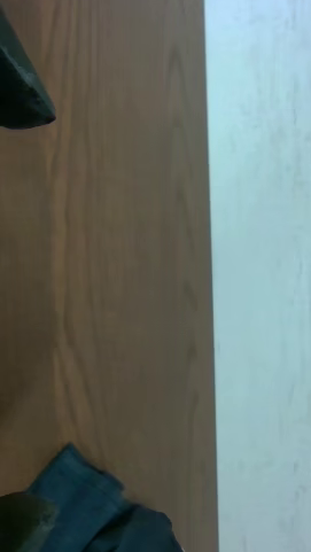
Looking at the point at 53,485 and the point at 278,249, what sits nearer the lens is the point at 53,485.
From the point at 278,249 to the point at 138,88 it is 11.4 inches.
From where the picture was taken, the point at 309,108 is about 21.4 inches away.
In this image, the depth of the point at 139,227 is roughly 17.2 inches.
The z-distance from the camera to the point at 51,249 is 12.7 inches.
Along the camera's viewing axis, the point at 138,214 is 17.3 inches out.
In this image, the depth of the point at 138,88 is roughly 17.8 inches.
